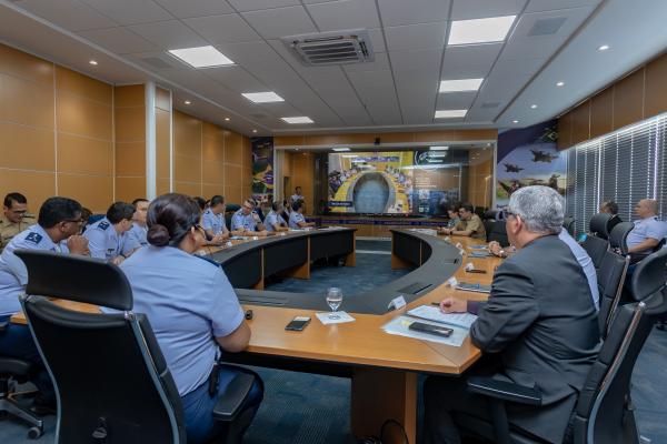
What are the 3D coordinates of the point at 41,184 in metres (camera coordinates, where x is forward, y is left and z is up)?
(4.80, 3.85, 0.49)

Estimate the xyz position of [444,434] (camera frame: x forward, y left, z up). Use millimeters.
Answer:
(1396, -424, -817)

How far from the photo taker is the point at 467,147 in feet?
33.2

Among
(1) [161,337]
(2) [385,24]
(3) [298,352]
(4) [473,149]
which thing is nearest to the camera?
(1) [161,337]

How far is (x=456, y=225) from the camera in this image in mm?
6461

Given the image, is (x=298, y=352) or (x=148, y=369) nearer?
(x=148, y=369)

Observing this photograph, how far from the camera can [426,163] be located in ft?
35.9

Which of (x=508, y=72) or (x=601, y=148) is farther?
(x=601, y=148)

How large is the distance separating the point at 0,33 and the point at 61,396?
4.86 metres

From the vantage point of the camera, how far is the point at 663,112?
475cm

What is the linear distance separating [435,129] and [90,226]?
8016mm

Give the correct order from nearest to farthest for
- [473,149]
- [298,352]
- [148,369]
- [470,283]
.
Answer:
[148,369] → [298,352] → [470,283] → [473,149]

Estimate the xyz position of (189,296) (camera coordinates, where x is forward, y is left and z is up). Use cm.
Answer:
(120, 47, -25)

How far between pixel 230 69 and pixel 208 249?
271cm

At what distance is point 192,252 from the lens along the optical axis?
1450 millimetres

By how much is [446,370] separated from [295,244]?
4.50 m

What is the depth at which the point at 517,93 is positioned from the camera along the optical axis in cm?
626

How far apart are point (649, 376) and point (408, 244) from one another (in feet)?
12.8

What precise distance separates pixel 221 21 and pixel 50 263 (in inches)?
139

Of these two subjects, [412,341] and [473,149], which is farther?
[473,149]

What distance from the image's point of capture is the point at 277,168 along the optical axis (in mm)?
10531

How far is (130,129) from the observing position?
577 centimetres

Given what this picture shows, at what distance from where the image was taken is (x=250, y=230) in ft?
20.8
